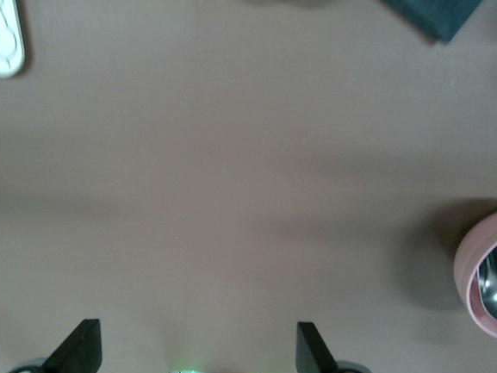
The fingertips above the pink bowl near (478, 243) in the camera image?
No.

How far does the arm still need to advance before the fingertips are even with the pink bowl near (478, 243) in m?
0.255 m.

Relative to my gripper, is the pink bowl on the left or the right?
Right.

